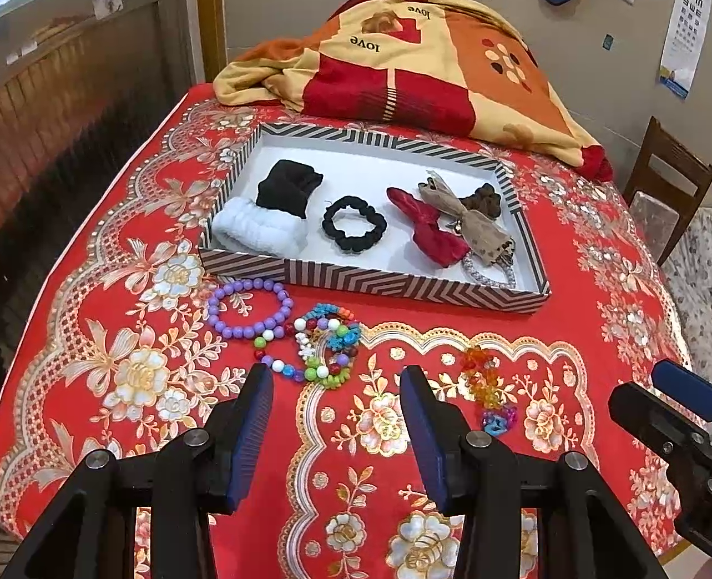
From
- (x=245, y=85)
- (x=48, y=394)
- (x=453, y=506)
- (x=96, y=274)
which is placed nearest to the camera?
(x=453, y=506)

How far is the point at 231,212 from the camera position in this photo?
11.31 inches

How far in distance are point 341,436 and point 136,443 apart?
6.22 inches

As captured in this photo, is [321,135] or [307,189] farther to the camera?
[321,135]

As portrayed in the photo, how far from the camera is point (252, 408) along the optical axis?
0.304 ft

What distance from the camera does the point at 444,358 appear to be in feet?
0.920

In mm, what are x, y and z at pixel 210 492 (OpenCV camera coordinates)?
(-31, 45, 61)

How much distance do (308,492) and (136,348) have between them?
0.182 meters

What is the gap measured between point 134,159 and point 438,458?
51.5 centimetres

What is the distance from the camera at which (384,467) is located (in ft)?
0.734

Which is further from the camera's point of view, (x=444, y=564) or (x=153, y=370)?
(x=153, y=370)

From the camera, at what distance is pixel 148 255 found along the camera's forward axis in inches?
11.79

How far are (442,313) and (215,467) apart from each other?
0.865 feet

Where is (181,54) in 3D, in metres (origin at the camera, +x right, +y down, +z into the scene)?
(-0.390, -0.546, 0.577)

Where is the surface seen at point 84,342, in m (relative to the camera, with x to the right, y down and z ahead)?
(-0.245, 0.048, 0.236)

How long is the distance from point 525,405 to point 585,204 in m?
0.401

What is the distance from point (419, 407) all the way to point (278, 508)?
0.552 ft

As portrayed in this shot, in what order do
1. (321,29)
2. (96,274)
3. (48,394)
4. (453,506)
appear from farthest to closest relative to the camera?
(321,29), (96,274), (48,394), (453,506)

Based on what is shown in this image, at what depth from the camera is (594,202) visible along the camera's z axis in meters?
0.485

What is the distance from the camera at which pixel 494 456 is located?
0.070 meters

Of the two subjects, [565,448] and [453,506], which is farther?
[565,448]

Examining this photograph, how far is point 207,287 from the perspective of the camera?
0.287 metres

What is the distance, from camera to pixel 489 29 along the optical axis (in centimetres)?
57.5
